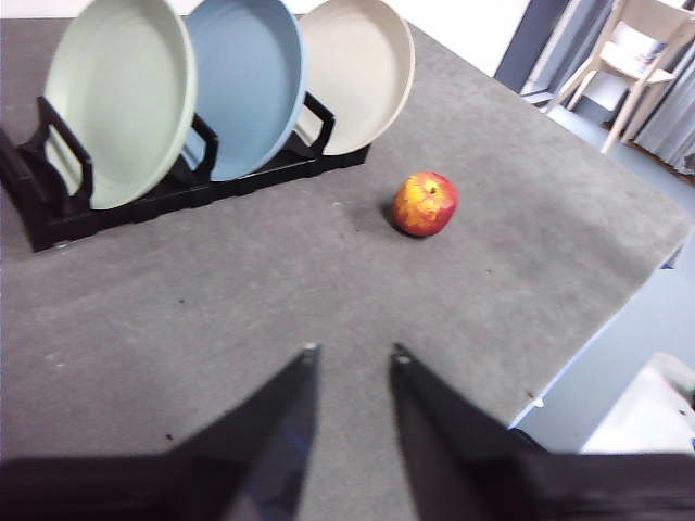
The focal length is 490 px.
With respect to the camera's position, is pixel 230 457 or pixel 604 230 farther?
pixel 604 230

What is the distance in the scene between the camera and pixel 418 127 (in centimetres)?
77.7

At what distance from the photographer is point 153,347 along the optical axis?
15.32 inches

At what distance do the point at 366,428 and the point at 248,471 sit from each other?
0.338 meters

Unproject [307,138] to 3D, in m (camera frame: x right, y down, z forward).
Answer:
(-0.060, -0.155, 0.621)

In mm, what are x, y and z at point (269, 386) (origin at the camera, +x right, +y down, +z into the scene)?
(-18, 27, 105)

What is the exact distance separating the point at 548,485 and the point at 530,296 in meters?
0.551

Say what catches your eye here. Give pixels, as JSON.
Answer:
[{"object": "wooden chair", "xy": [634, 54]}]

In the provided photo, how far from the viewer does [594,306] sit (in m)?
0.597

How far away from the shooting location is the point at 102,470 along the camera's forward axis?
56 millimetres

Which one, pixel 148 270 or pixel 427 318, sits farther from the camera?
pixel 427 318

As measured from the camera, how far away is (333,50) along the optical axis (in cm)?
63.4

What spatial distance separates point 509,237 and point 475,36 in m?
0.943

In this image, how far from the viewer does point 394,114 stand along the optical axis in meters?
0.568

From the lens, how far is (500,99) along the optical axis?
3.133 ft

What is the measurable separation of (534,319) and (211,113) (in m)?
0.418

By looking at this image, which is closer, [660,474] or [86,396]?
[660,474]

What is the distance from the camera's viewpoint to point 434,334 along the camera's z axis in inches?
19.15
